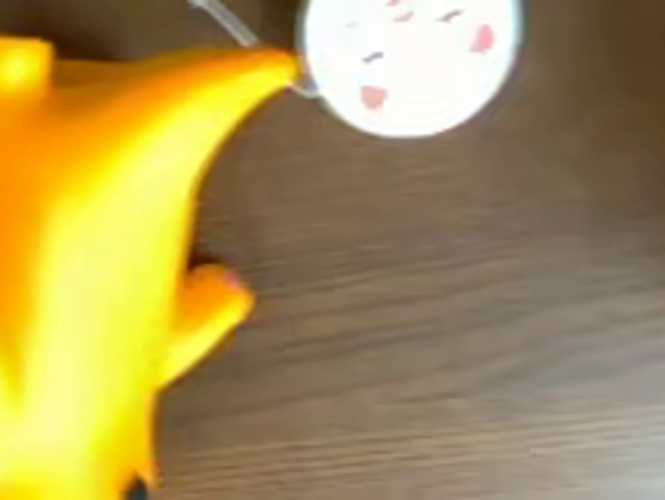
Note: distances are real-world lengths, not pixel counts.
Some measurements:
Input: Determine the distance from the spot at (479, 388) to the spot at (317, 332).
Output: Approximately 4.5 centimetres
Input: From the camera, how far is the spot at (479, 388)?
Output: Approximately 26.5 centimetres
Input: How far is the spot at (317, 332) from me, looking through this camera?
Output: Approximately 25.3 centimetres
Input: How far does the camera sit from the spot at (136, 424)?
Output: Approximately 19.5 centimetres
Input: Where along the depth axis is the spot at (194, 308), counting from the camera?
Output: Approximately 22.9 centimetres
